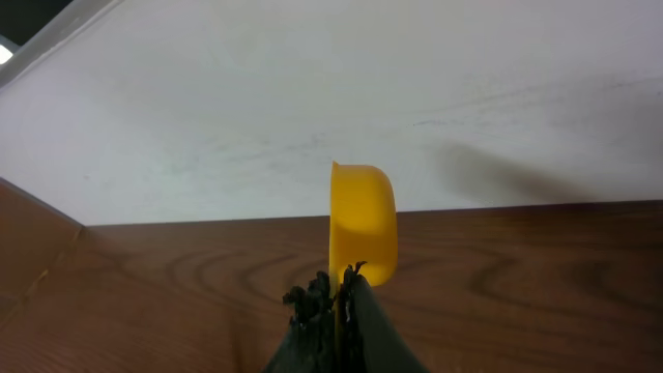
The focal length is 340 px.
When the point at (52, 147) and the point at (387, 51) are compared by camera distance, the farther is the point at (52, 147).
From where the picture was taken, the point at (465, 114) is about 30 centimeters away.
The point at (178, 89) is at a depth of 38 centimeters.
The real-world distance between the point at (387, 51) and the point at (20, 246) is approximately 103 centimeters.
The camera sees the point at (20, 246) at a depth of 83 centimeters.
